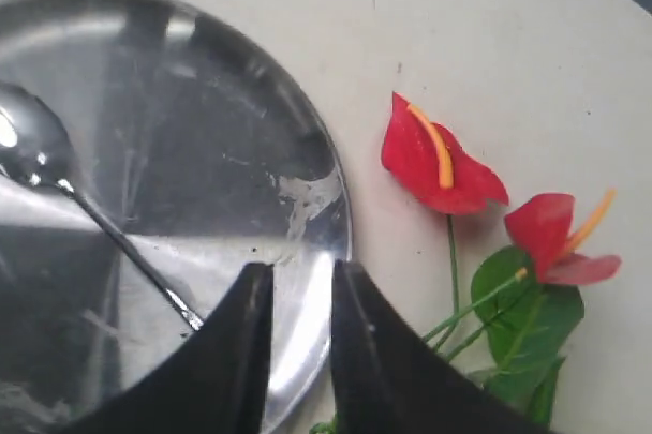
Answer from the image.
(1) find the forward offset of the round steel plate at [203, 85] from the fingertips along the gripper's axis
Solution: About 20.0 centimetres.
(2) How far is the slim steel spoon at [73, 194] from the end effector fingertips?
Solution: Around 19.9 centimetres, I'd say.
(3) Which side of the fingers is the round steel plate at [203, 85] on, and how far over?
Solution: Probably 5.7 centimetres to the left.
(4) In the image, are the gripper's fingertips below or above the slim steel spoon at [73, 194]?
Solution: In the image, the gripper's fingertips are below the slim steel spoon at [73, 194].
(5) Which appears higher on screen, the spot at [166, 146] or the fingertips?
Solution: In the picture, the spot at [166, 146] appears higher than the fingertips.
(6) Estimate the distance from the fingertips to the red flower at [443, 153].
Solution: My estimate: 23.4 centimetres.
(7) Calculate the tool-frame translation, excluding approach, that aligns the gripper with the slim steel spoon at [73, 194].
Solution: Move 12.0 centimetres to the left and 4.2 centimetres down.
